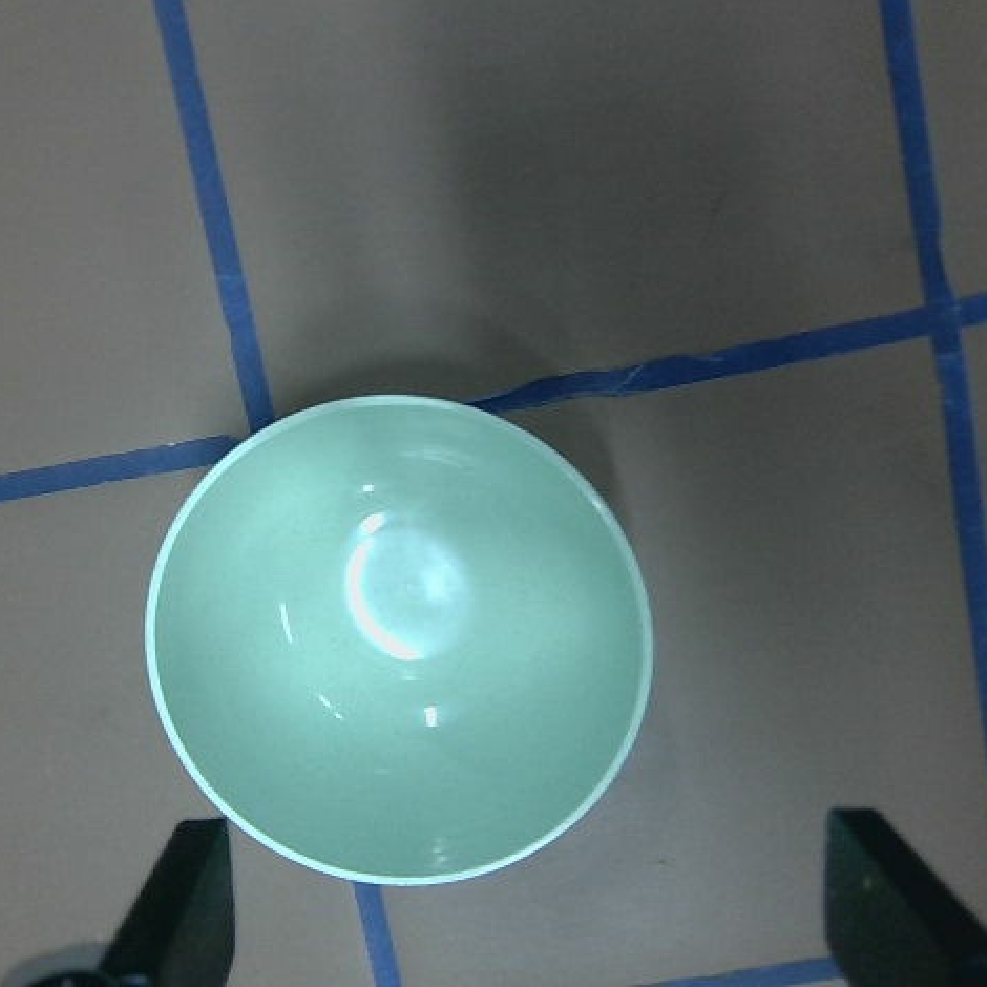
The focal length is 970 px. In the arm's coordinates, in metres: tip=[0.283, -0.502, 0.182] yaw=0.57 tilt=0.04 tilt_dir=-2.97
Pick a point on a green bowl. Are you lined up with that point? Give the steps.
Green bowl: pixel (402, 618)
Where the gripper would land: (508, 614)
Offset right in the image ~ -0.036 m
Offset up in the image ~ -0.002 m
Image right, in the arm's axes = (cos(yaw), sin(yaw)) = (cos(0.57), sin(0.57)) = (0.842, 0.540)
Image up, in the arm's axes = (-sin(yaw), cos(yaw)) = (-0.540, 0.842)
Move = offset right * image right + offset up * image up = -0.036 * (0.842, 0.540) + (-0.002) * (-0.540, 0.842) = (-0.029, -0.021) m
Goal = tip + move = (0.283, -0.502) + (-0.029, -0.021) = (0.254, -0.523) m
Distance to move = sqrt((-0.029)**2 + (-0.021)**2) = 0.036 m
Lined up (within 0.02 m)? 0.036 >= 0.02, so no
